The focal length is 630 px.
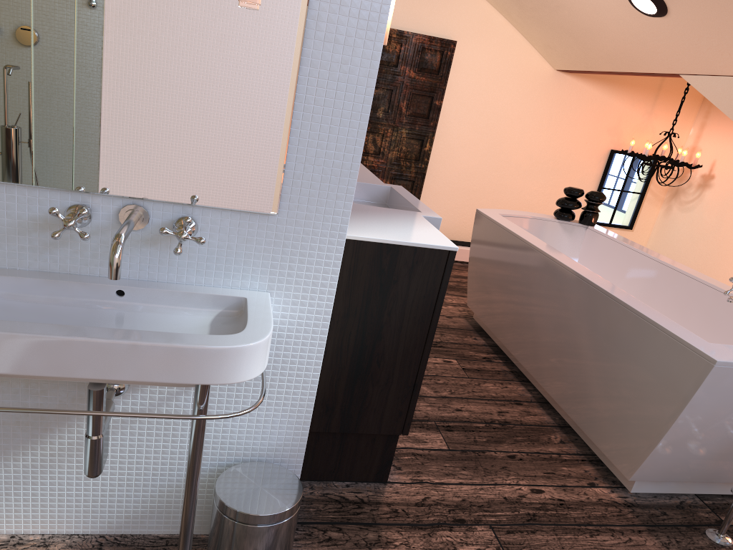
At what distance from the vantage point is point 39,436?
156 centimetres

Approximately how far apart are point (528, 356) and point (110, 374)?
223 centimetres

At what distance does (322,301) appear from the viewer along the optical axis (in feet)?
5.05

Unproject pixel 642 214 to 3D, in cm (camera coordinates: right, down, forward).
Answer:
(240, -75, 552)

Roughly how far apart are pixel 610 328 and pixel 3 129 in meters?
2.03

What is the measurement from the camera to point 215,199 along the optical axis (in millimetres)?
1377

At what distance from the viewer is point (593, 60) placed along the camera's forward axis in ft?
13.8

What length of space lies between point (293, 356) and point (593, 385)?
1392mm

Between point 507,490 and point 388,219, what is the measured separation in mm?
1047

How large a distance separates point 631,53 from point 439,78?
1.44 meters

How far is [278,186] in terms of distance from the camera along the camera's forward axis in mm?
1391

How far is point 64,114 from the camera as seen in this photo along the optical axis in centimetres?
126

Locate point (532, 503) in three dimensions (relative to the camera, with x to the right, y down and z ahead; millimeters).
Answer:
(576, 703, 2194)

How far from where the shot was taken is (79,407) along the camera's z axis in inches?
60.9

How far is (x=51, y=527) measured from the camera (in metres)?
1.69

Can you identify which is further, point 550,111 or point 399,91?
point 550,111

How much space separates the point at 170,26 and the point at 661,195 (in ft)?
16.9

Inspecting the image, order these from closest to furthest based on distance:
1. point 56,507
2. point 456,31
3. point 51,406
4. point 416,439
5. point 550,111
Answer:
point 51,406 → point 56,507 → point 416,439 → point 456,31 → point 550,111

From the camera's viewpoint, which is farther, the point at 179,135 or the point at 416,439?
the point at 416,439

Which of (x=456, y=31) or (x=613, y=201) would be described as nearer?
(x=456, y=31)

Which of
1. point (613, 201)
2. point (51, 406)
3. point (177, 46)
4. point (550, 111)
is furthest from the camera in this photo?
point (613, 201)

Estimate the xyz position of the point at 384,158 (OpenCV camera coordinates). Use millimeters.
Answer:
(140, -1086, 4862)

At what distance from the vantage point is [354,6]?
4.27 ft
